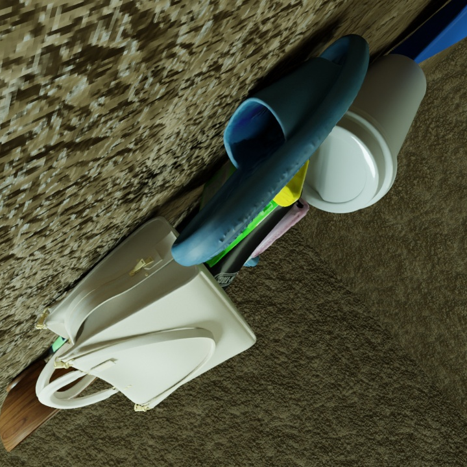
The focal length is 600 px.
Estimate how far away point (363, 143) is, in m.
0.64
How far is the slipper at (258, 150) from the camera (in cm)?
43.1
